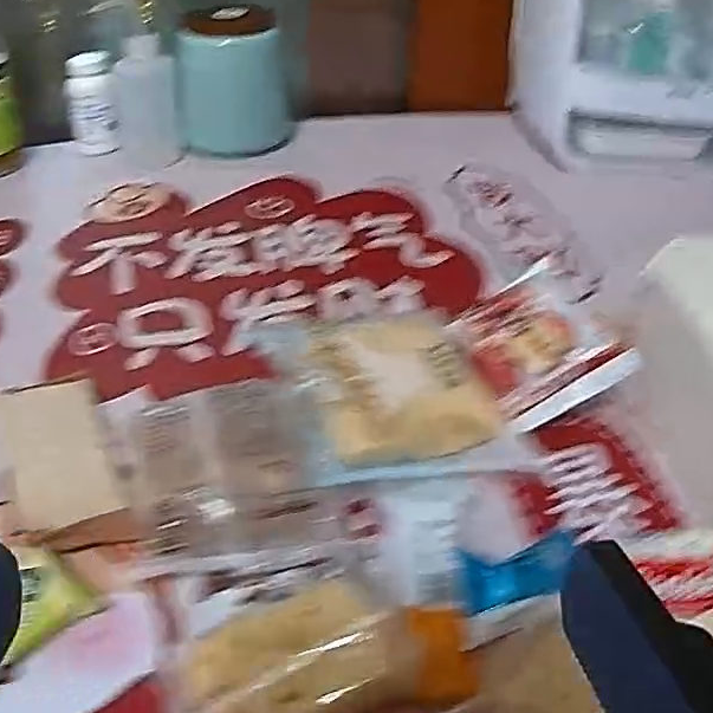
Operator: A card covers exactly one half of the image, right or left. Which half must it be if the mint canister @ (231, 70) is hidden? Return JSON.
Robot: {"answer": "left"}
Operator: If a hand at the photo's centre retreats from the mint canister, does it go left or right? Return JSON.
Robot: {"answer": "right"}
